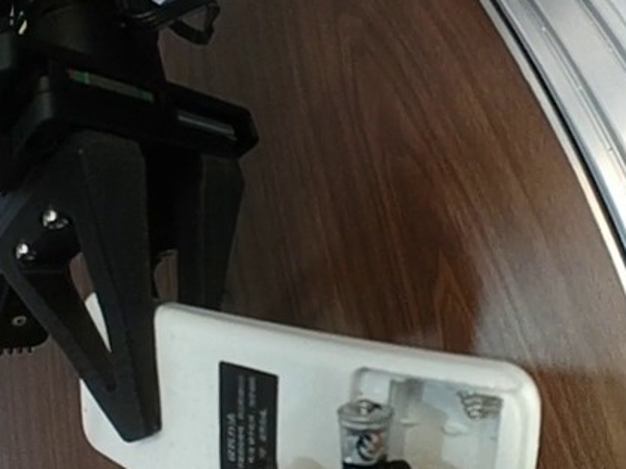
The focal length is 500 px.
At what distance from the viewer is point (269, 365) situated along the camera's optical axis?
0.10 m

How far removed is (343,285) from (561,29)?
0.653 ft

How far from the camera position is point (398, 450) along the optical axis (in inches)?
3.51

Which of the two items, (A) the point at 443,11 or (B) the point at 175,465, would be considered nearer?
(B) the point at 175,465

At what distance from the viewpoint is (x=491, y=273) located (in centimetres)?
24.5

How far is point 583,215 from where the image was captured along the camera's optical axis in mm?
223

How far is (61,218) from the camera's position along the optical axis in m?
0.12

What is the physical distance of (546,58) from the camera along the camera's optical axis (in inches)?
9.92

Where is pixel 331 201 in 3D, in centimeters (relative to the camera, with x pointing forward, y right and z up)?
(31.1, 1.2, 2.0)

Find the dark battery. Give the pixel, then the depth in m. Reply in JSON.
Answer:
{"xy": [359, 468], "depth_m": 0.083}

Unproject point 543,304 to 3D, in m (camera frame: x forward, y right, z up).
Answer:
(0.226, 0.112, -0.035)

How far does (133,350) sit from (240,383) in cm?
3.1

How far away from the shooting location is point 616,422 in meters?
0.19

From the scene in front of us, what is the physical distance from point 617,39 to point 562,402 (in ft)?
0.64

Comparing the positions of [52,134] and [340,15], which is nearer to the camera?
[52,134]

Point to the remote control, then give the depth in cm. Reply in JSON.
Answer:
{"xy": [282, 401], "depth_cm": 10.0}

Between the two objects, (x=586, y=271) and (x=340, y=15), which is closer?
(x=586, y=271)

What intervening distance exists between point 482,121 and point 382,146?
2.50 inches

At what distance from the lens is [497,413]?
0.270 ft
